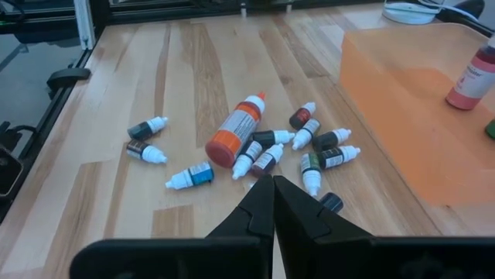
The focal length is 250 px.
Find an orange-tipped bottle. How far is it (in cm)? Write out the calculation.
Position in the image: (227, 142)
Edge pixels: (226, 119), (250, 134)
Size in the image = √((250 - 226)² + (134 - 119)²) = 28 px
Actual size ≈ 3.1 cm
Distance = focal length · actual size / size in the image = 250 · 3.1 / 28 = 27.7 cm
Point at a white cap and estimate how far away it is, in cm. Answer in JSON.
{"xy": [312, 175], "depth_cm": 24.7}
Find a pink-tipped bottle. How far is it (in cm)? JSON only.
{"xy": [476, 80], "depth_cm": 30.5}
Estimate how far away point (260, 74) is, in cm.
40.6
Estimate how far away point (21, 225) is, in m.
0.23
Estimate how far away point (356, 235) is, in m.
0.06
